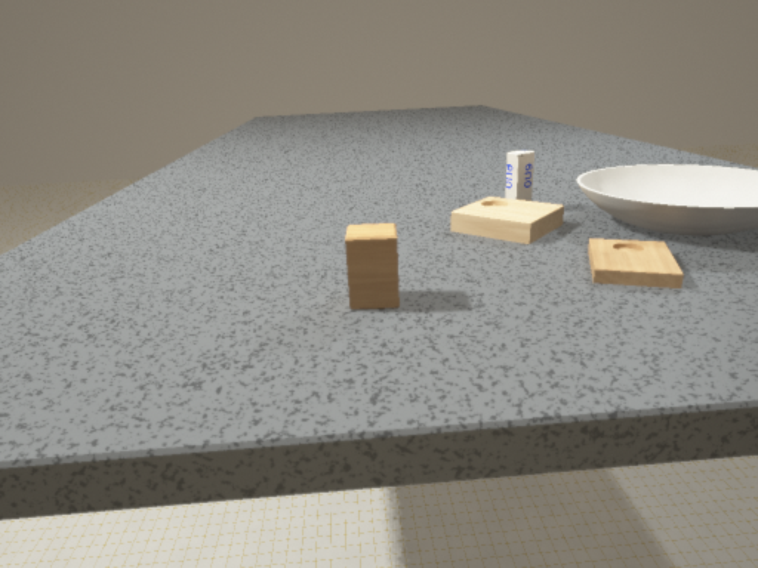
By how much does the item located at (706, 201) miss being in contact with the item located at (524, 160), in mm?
42
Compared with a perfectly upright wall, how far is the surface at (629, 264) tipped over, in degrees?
89
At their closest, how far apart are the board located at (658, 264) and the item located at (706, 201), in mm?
24
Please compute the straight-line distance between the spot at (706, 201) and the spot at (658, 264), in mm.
211
